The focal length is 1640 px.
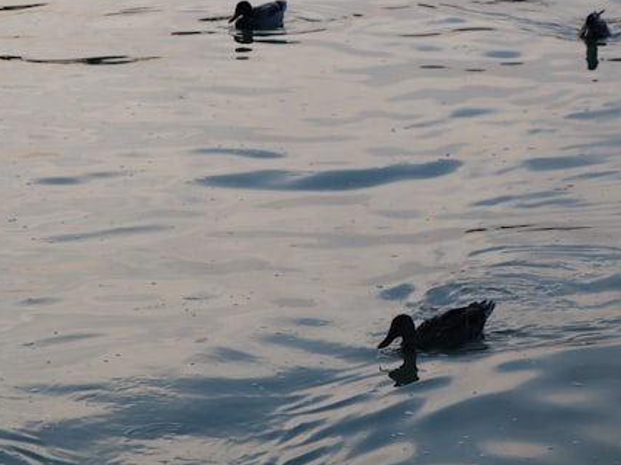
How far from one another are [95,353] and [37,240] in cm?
255

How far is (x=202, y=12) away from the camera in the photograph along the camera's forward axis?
22.6m

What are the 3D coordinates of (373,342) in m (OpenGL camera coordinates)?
(0.47, -0.83, -12.40)

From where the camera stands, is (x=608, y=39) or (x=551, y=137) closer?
(x=551, y=137)

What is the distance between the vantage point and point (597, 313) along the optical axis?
498 inches

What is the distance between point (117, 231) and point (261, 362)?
3278mm

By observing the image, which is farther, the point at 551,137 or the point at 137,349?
the point at 551,137

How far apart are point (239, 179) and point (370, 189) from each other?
1332 mm

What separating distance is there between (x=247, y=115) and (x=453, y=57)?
3246 millimetres

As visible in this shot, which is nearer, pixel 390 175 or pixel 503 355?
pixel 503 355

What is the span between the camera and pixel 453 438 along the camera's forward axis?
10927mm

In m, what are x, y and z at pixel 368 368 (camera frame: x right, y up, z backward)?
(0.42, -0.99, -11.93)

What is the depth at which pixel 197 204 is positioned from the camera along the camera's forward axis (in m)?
15.5

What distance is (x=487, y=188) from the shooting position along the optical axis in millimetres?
15574

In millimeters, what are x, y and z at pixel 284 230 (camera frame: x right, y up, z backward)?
(-234, 20, -14782)

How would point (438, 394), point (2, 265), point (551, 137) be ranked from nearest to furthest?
point (438, 394) < point (2, 265) < point (551, 137)

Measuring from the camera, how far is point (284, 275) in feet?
45.1

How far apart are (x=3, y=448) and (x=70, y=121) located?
7595 mm

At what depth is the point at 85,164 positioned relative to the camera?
54.3 feet

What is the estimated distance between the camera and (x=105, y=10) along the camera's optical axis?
22.7 m

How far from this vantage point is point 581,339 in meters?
12.3

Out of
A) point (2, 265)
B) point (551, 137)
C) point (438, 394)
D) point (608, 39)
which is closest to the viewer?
point (438, 394)

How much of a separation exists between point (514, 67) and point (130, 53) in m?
4.79
